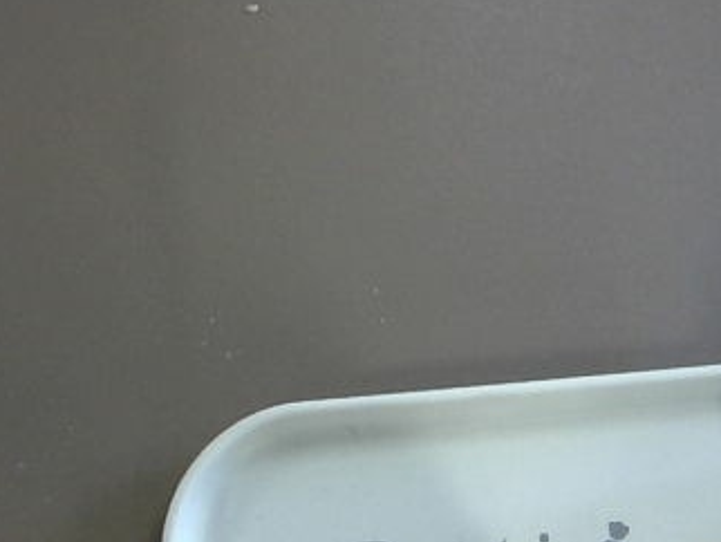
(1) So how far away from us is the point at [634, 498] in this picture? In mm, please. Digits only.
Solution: 270
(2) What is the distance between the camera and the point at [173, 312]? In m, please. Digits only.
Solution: 0.263
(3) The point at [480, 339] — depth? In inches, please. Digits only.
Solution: 10.8
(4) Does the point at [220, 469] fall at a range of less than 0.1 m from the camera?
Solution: No.
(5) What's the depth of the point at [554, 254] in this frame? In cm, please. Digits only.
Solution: 28.1
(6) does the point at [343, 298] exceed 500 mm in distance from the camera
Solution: No.
